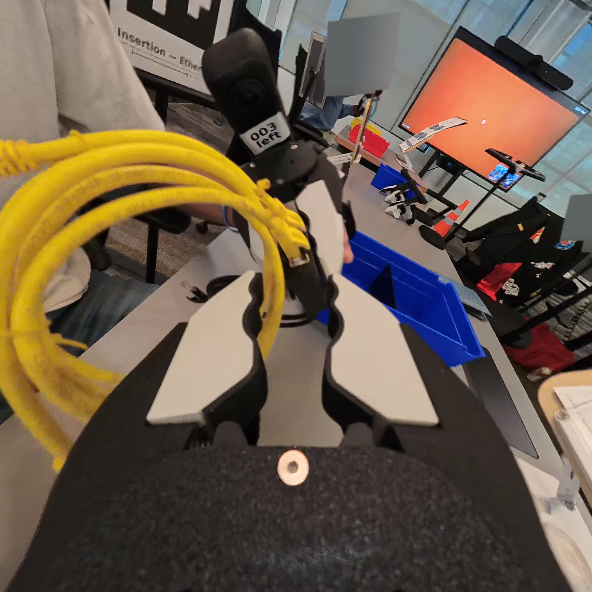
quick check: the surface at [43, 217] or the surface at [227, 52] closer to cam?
That would be the surface at [43, 217].

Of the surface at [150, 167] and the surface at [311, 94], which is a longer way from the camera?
The surface at [311, 94] is further away.

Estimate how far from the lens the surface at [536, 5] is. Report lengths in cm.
Somewhere near 319.4 centimeters.

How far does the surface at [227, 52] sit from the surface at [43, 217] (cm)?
My estimate is 15.5 centimeters.

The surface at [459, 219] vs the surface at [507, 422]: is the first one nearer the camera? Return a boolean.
false

